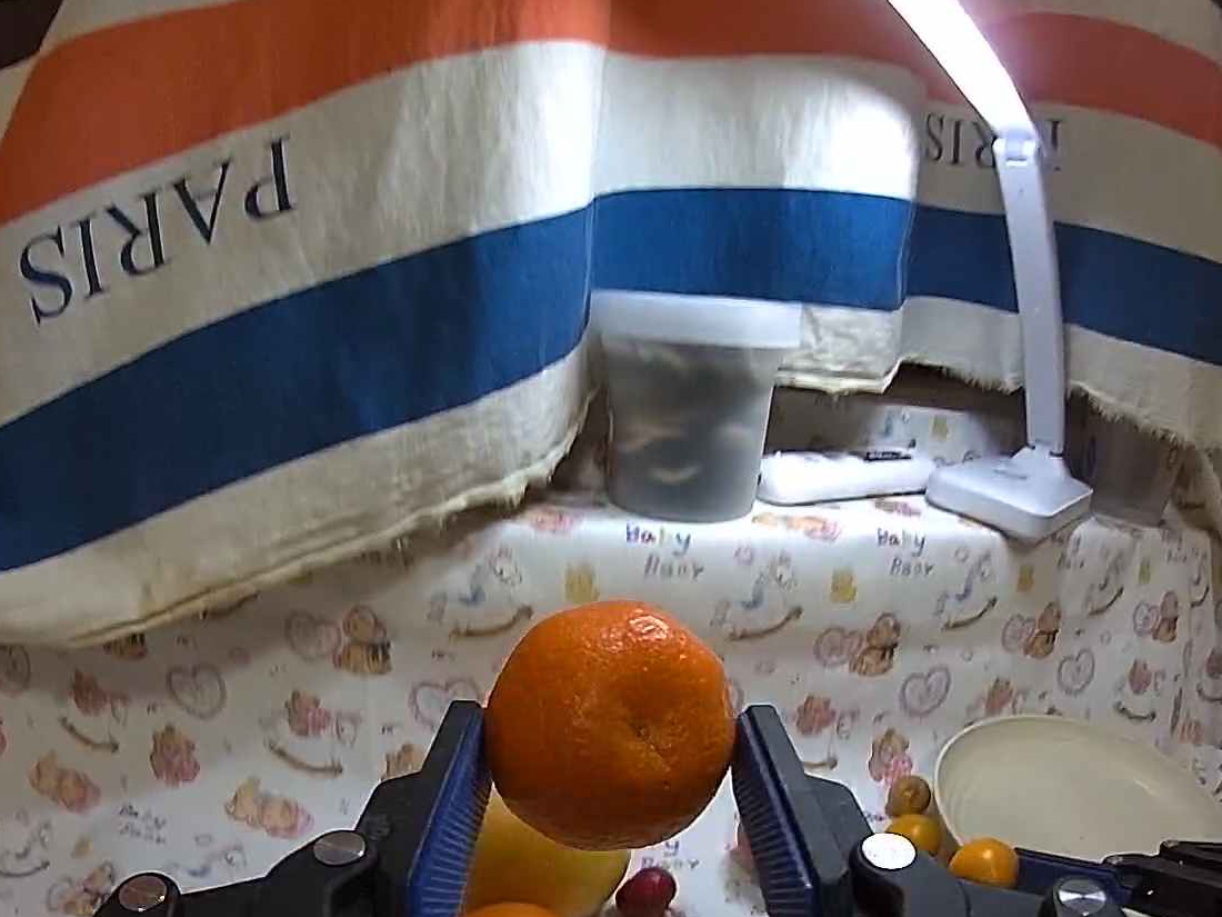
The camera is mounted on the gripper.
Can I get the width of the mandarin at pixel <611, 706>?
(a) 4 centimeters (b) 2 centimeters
(a)
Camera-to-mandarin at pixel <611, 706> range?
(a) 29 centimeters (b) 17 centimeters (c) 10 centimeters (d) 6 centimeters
(c)
